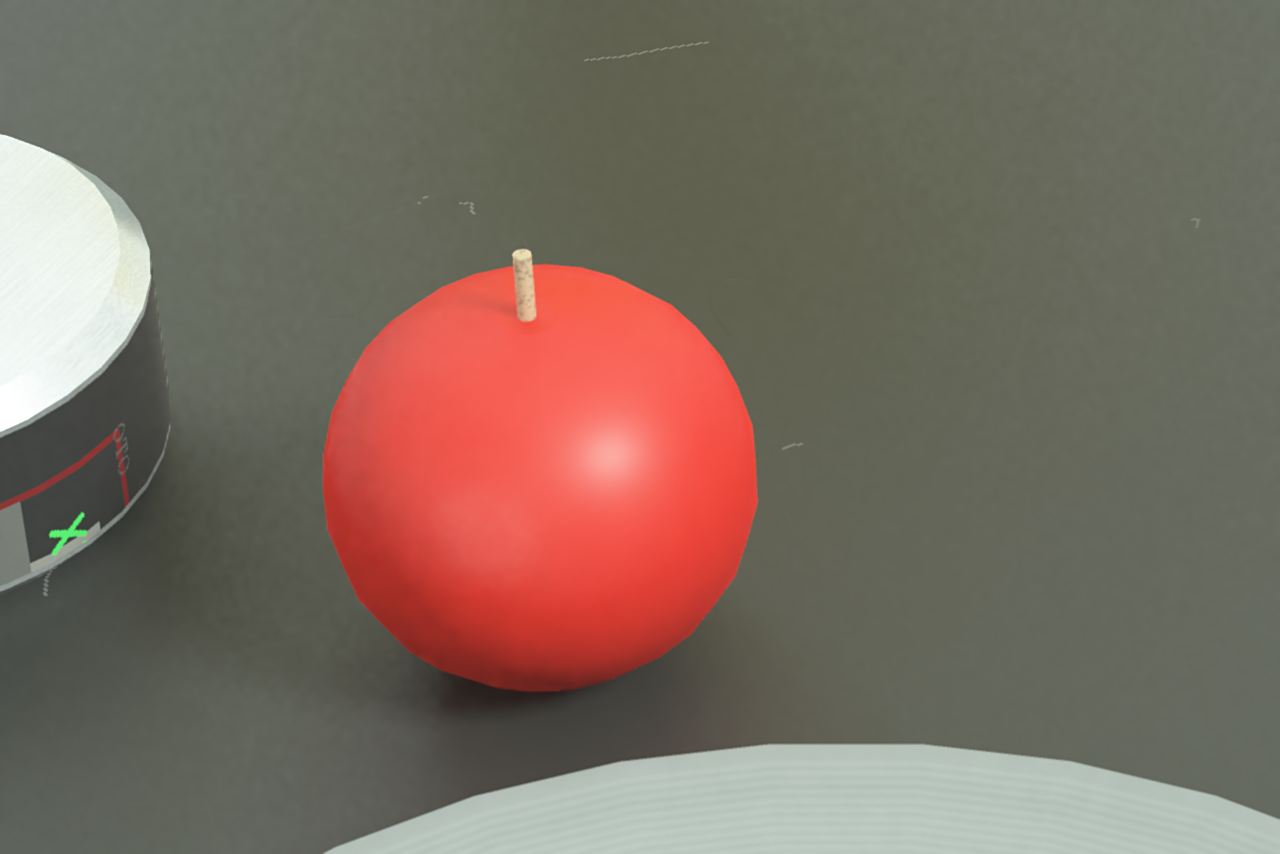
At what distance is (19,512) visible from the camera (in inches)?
28.13

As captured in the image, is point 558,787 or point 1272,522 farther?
point 1272,522

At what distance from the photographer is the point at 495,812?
651mm

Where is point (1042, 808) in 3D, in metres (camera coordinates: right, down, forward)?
(0.052, 0.049, 0.648)

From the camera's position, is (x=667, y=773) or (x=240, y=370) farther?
(x=240, y=370)

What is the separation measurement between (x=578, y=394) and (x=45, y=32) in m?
0.208

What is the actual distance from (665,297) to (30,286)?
104mm

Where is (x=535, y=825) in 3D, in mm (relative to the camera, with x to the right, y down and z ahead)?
(-13, 51, 650)

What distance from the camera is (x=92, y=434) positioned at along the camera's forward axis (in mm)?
719

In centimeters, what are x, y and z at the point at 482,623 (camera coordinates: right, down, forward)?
(-2.1, 2.6, 67.4)

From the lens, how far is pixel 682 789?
2.145 ft

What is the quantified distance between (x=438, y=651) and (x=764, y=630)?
0.172 ft

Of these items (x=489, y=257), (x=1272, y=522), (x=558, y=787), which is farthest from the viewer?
(x=489, y=257)

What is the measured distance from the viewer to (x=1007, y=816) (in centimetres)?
64.9

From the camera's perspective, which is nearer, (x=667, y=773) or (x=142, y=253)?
(x=667, y=773)

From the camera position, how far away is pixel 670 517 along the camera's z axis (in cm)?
67.2

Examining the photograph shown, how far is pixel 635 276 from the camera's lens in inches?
30.72

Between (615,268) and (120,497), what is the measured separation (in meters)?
0.095

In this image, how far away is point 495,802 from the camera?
0.652 m

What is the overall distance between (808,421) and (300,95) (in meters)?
0.124

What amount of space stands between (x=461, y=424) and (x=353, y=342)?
104 millimetres

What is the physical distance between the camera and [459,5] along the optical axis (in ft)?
2.773

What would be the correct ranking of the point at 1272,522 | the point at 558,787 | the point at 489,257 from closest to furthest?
the point at 558,787, the point at 1272,522, the point at 489,257
